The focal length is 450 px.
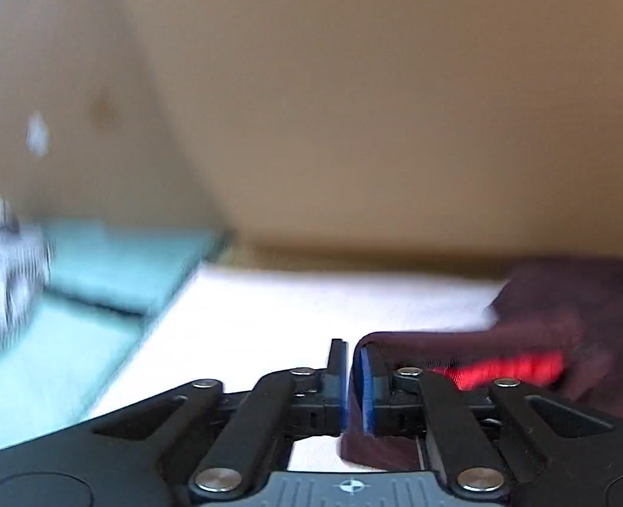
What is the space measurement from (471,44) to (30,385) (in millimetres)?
560

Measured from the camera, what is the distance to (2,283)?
0.575 metres

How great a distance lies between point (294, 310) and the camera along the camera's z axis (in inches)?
15.44

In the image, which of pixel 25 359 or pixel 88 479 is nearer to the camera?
pixel 88 479

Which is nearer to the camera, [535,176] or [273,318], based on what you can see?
[535,176]

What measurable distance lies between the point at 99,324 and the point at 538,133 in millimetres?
502

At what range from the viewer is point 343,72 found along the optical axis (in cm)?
27.6

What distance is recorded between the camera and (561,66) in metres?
0.204

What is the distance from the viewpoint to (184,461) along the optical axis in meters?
0.069

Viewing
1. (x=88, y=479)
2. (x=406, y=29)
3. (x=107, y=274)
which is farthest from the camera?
(x=107, y=274)

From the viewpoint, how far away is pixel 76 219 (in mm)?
703

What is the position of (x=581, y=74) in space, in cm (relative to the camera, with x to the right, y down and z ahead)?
(14.7, -10.0, 20.0)

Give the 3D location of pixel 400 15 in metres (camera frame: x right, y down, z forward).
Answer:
(0.049, -0.139, 0.231)

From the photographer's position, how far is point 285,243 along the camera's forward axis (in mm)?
436

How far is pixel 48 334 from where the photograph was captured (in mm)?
524

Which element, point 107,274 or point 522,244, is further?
point 107,274

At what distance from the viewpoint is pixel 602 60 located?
0.615 feet

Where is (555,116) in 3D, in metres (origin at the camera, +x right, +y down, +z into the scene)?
(0.142, -0.081, 0.226)

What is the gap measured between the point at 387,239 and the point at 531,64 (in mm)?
187

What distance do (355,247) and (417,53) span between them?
0.610 feet

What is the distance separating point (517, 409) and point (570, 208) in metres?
0.237

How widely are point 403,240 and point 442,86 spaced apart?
0.453 feet

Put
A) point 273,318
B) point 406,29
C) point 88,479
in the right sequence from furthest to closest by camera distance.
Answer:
point 273,318, point 406,29, point 88,479
